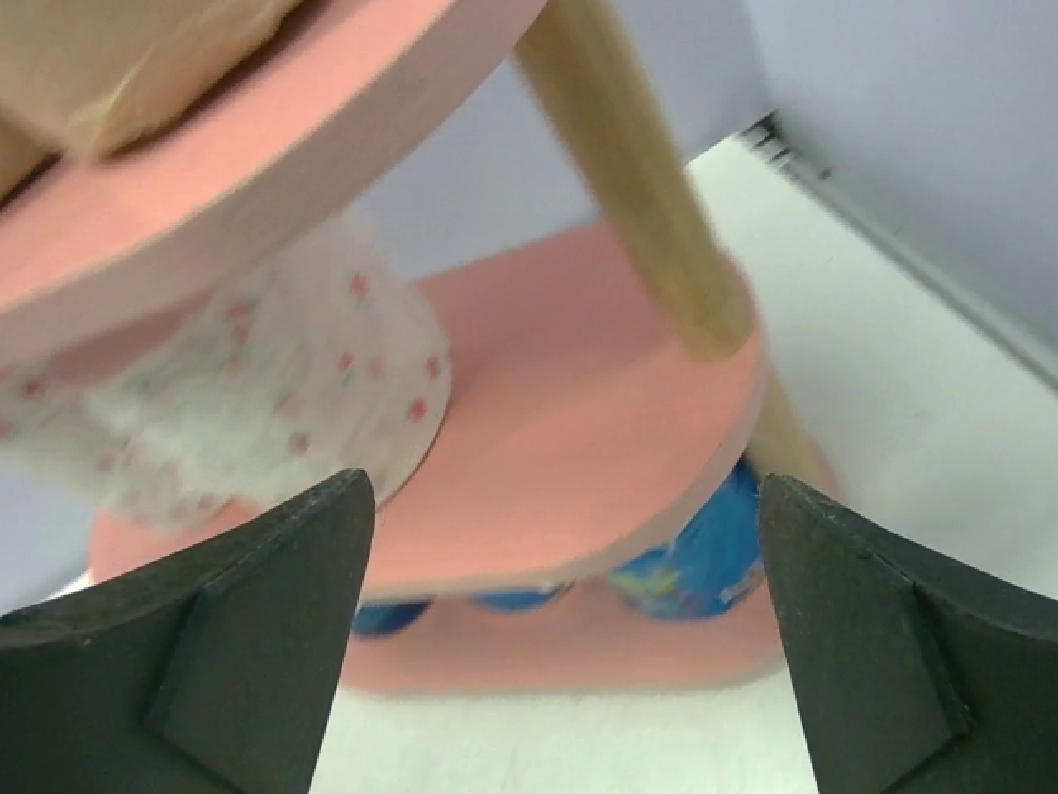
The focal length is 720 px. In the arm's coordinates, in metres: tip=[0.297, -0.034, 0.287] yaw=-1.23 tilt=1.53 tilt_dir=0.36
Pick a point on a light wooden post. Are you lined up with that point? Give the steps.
Light wooden post: pixel (576, 53)
Going straight down, the gripper lands at: (832, 749)
Error right in the image ≈ 0.020 m (measured in the arm's xy plane; from this camera angle, the point appears left of the landing spot)
Error up in the image ≈ 0.103 m
Image right, in the arm's axes = (cos(yaw), sin(yaw)) = (cos(-1.23), sin(-1.23)) = (0.334, -0.942)
Image up, in the arm's axes = (-sin(yaw), cos(yaw)) = (0.942, 0.334)
Move = error right × image right + error up × image up = 0.020 × (0.334, -0.942) + 0.103 × (0.942, 0.334) = (0.104, 0.016) m
Goal = tip + move = (0.297, -0.034) + (0.104, 0.016) = (0.401, -0.018) m
Length of the move = √(0.104² + 0.016²) = 0.105 m
Lined up (within 0.02 m)? 0.105 ≥ 0.02, so no
